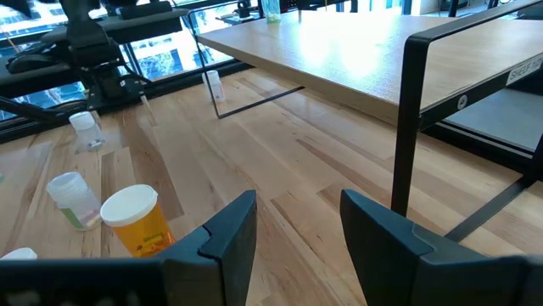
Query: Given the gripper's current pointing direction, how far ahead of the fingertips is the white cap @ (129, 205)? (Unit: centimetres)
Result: 10.4 centimeters
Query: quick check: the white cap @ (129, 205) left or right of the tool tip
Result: left
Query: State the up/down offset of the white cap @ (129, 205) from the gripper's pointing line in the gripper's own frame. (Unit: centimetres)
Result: 6.6 centimeters down
